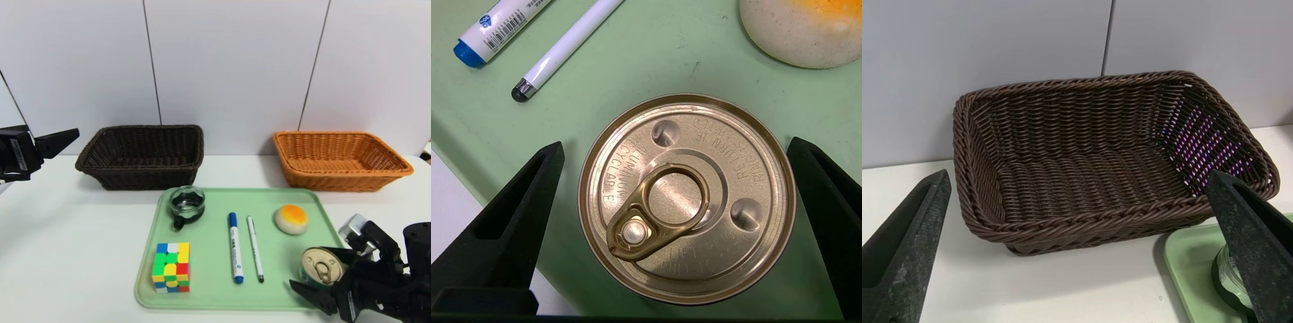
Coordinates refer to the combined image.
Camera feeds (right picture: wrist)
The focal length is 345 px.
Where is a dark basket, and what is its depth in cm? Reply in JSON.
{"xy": [1103, 165], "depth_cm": 44.6}
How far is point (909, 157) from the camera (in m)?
0.447
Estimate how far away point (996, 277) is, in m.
0.355
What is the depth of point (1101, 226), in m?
0.279
